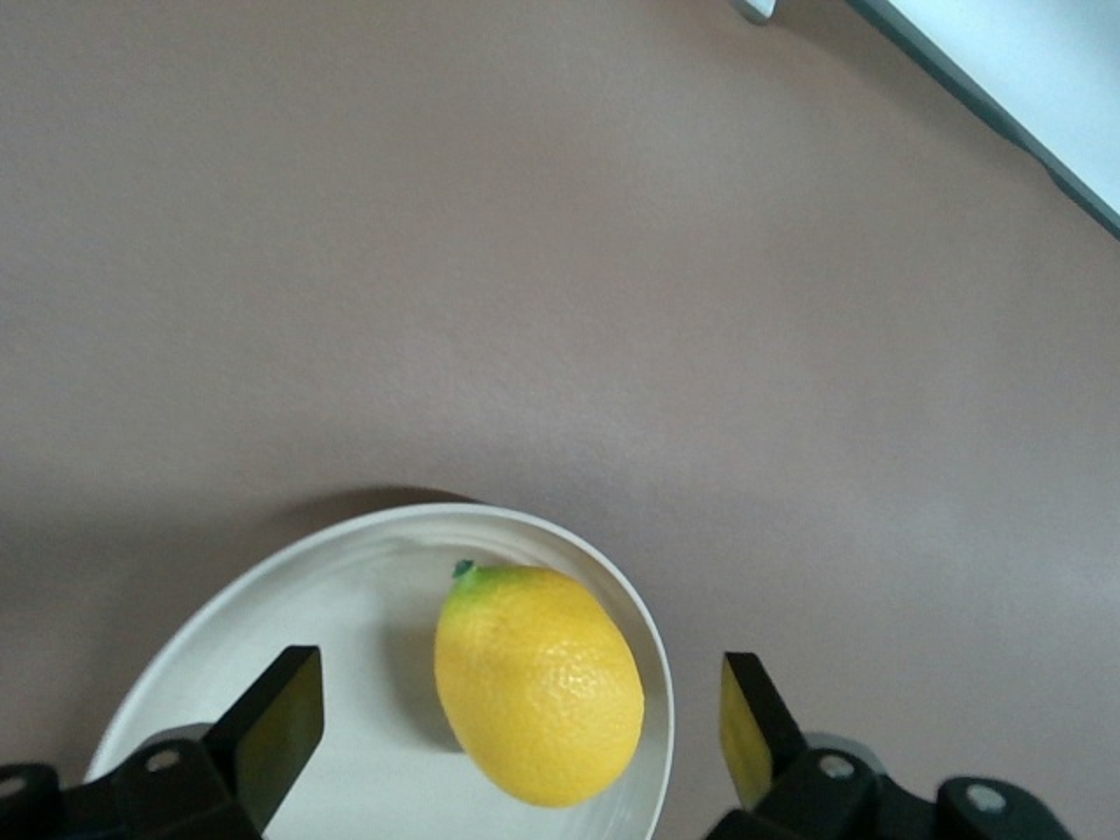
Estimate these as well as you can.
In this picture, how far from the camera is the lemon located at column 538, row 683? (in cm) approx. 19 cm
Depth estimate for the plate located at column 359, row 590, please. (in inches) approx. 9 in
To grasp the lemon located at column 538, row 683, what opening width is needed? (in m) approx. 0.06 m
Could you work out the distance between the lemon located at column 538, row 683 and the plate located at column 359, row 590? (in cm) approx. 7 cm
